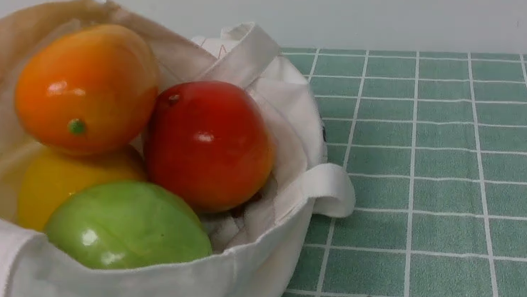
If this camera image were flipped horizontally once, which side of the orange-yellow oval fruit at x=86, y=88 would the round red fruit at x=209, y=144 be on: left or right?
left
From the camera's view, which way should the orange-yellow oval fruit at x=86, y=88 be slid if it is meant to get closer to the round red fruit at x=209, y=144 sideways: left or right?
right
